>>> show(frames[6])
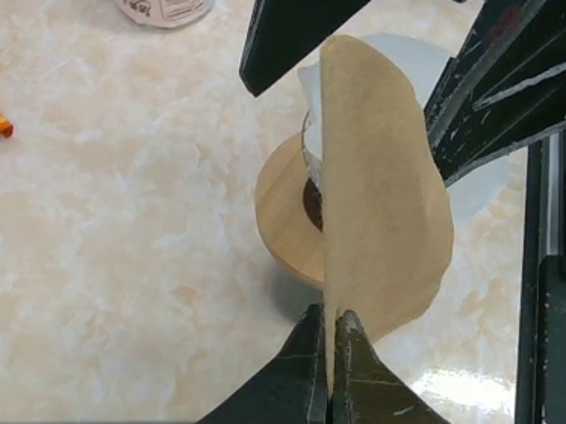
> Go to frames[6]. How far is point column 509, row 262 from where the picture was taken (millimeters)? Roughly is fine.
around 507 mm
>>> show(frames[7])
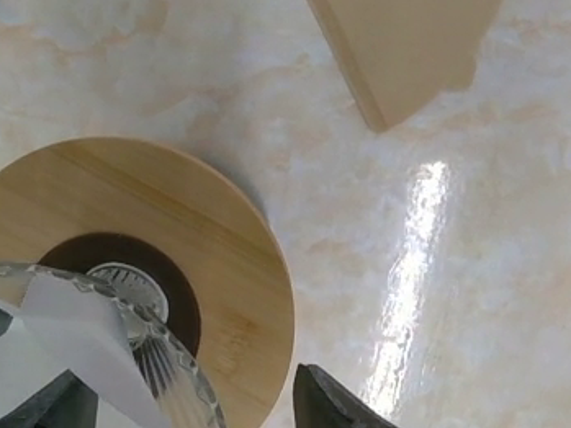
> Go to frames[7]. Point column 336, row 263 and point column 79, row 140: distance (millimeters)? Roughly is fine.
around 181 mm
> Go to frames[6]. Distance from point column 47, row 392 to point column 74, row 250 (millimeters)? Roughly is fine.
around 119 mm
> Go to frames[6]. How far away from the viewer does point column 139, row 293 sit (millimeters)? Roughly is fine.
around 487 mm
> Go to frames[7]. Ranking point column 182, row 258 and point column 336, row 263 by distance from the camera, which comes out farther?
point column 336, row 263
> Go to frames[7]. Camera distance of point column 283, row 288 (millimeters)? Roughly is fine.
around 200 mm
